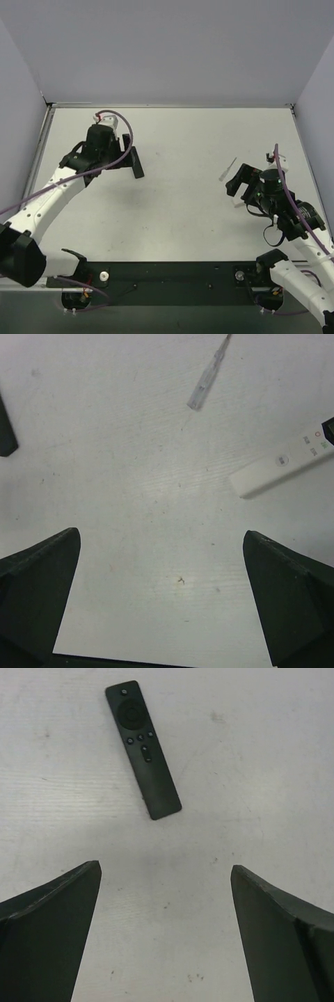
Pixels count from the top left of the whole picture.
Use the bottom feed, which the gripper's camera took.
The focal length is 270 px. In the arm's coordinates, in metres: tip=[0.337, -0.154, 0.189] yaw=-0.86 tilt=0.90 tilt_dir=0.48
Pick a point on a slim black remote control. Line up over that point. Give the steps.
Slim black remote control: pixel (143, 748)
Where the gripper would land: (131, 850)
Gap right in the image ≈ 0.012 m
Gap up in the image ≈ 0.112 m
Image right, in the arm's axes = (cos(yaw), sin(yaw)) = (cos(-0.86), sin(-0.86)) = (0.652, -0.758)
Image up, in the arm's axes = (-sin(yaw), cos(yaw)) = (0.758, 0.652)
Move = gap right × image right + gap up × image up = 0.012 × (0.652, -0.758) + 0.112 × (0.758, 0.652) = (0.093, 0.064) m
New position = tip + move = (0.337, -0.154) + (0.093, 0.064) = (0.430, -0.090) m
Distance to move = √(0.093² + 0.064²) = 0.113 m
Lined up to begin with (within 0.02 m)? 0.113 ≥ 0.02, so no
